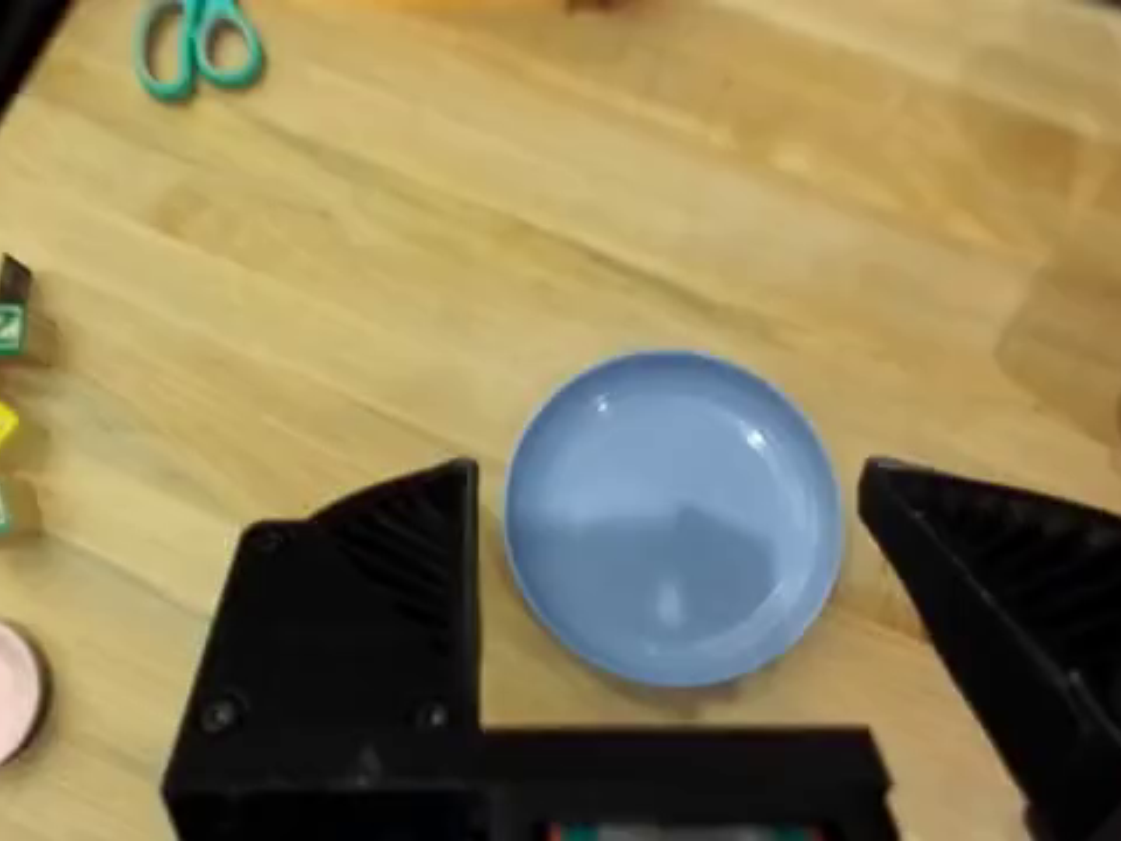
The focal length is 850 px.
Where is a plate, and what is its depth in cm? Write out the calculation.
Location: (676, 522)
Edge pixels: (505, 518), (841, 518)
Apparent span = 841 - 505 = 336 px
Real span ≈ 17.5 cm
Depth = focal length * real span / apparent span = 850 * 17.5 / 336 = 44.3 cm
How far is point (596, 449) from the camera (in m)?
0.469
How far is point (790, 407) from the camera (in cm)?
45.4
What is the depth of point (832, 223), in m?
0.497
